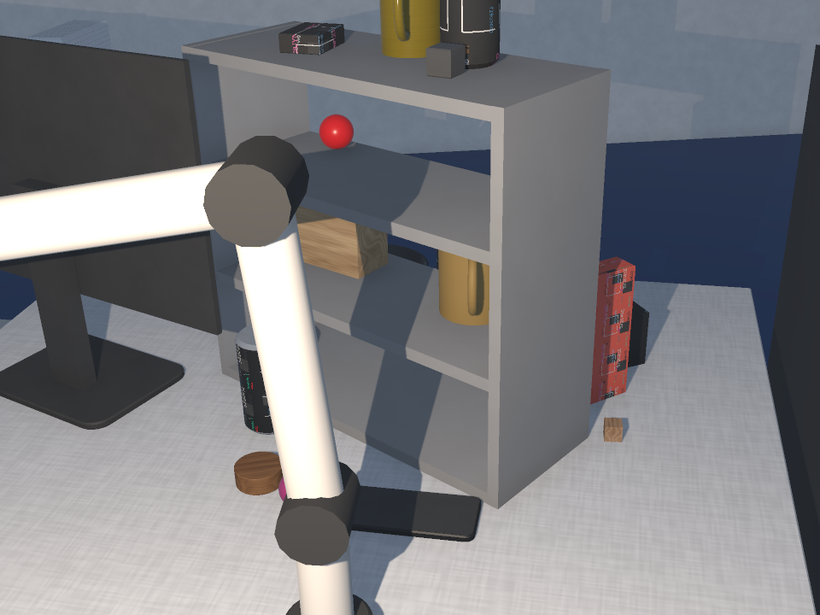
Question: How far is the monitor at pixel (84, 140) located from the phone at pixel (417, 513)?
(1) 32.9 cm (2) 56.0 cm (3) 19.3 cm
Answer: 2

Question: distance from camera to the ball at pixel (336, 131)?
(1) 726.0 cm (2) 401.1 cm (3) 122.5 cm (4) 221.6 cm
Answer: 3

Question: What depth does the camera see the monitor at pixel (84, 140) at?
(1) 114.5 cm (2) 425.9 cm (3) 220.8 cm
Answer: 1

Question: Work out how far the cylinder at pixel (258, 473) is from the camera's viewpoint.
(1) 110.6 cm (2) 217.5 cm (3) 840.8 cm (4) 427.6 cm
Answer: 1

